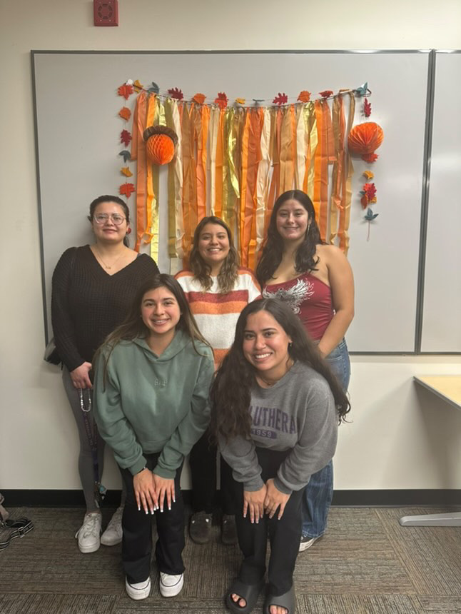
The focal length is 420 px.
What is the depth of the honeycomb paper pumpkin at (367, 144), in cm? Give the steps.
Endpoints: (368, 121), (368, 163)
Real span ≈ 19.4 cm
Span in pixels = 163 − 121 = 42 px
Distance from the camera = focal length × real span / span in pixels = 420 × 19.4 / 42 = 194.0 cm
